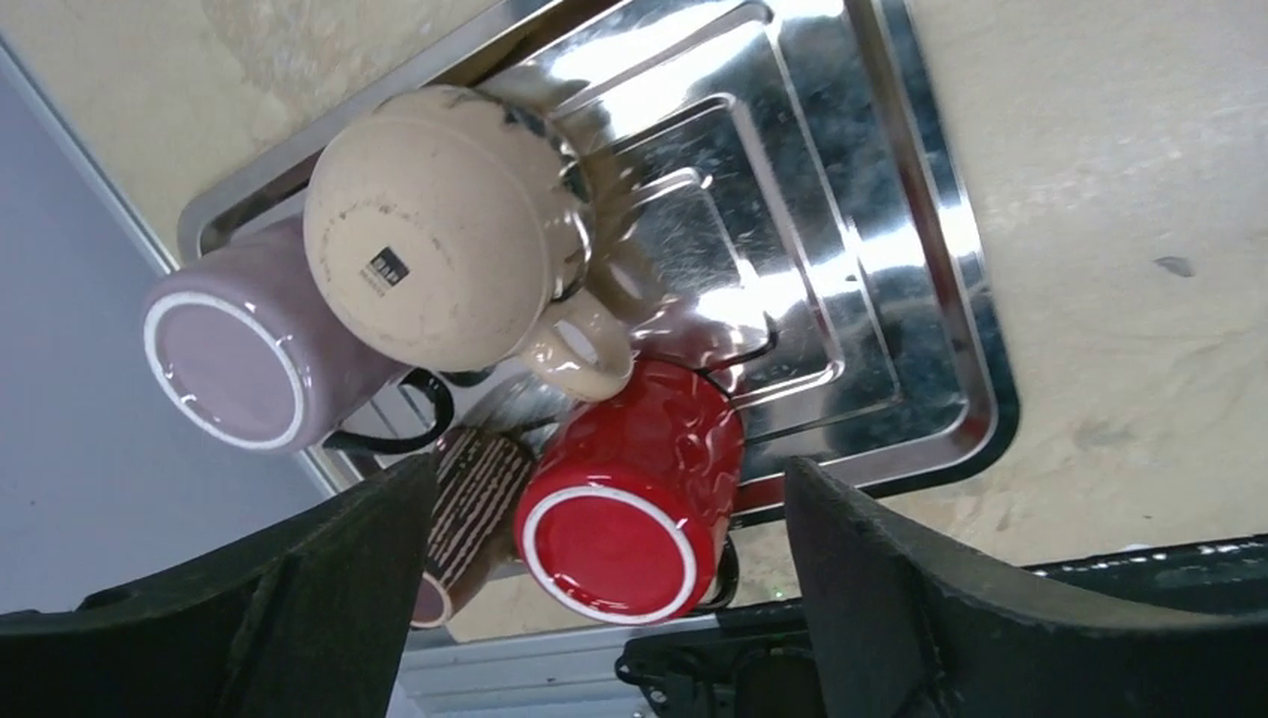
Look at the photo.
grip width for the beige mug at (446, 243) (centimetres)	9
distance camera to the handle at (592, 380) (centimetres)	25
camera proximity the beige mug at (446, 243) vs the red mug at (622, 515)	beige mug
